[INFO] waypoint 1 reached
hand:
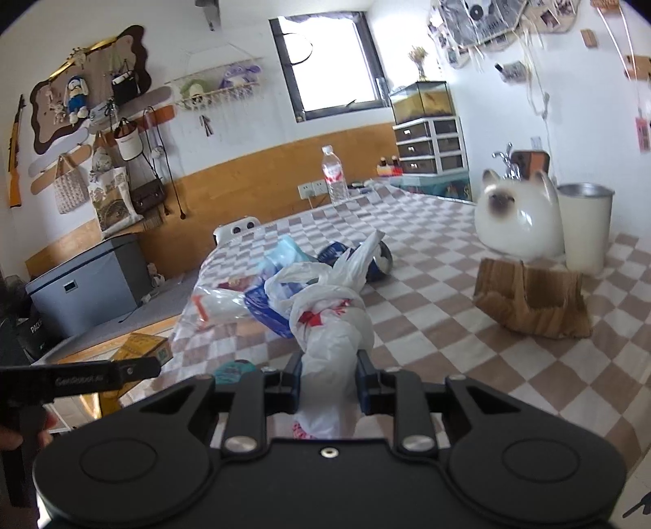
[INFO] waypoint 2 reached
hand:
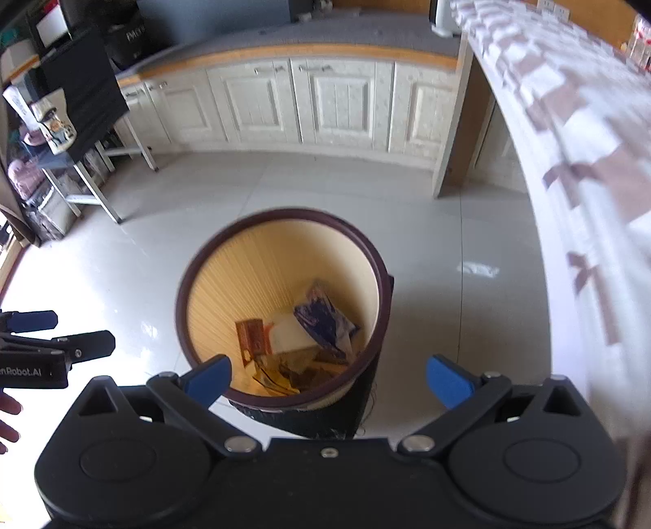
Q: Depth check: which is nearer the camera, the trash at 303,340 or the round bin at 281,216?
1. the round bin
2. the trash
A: 1. the round bin
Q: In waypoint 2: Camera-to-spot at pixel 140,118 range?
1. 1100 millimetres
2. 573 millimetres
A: 1. 1100 millimetres
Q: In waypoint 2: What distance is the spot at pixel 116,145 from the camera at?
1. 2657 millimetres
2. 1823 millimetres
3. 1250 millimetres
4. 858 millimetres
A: 3. 1250 millimetres
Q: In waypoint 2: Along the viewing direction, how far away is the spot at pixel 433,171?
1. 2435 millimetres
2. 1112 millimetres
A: 2. 1112 millimetres
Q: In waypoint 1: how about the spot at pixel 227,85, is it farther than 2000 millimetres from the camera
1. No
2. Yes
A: 1. No
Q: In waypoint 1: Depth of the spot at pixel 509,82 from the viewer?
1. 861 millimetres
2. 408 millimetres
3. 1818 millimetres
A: 1. 861 millimetres
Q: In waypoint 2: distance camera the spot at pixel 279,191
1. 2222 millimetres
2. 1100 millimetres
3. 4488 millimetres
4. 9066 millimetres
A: 2. 1100 millimetres
